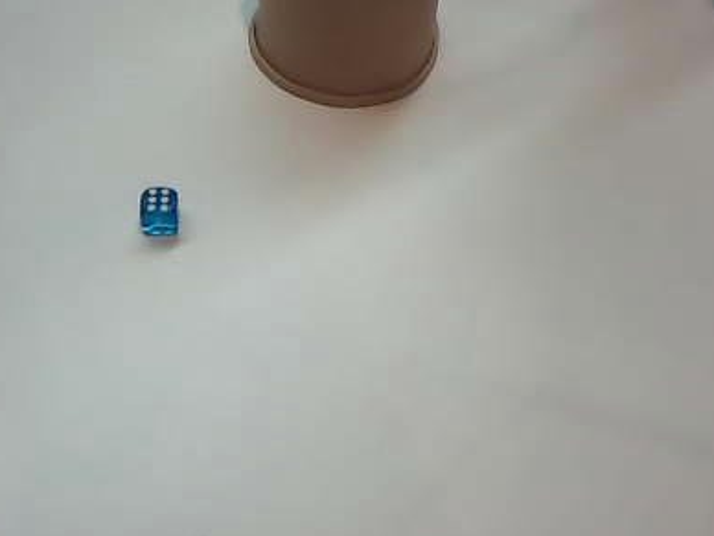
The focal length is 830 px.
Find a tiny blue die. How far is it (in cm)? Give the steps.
Position in the image: (157, 203)
Endpoints: (159, 186), (159, 236)
Span in the image = 236 - 186 = 50 px
Physical span ~ 1.6 cm
Distance from the camera = focal length * physical span / span in the image = 830 * 1.6 / 50 = 26.6 cm
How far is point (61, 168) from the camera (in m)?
0.28
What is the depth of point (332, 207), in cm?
27.8
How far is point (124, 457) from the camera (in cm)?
22.5
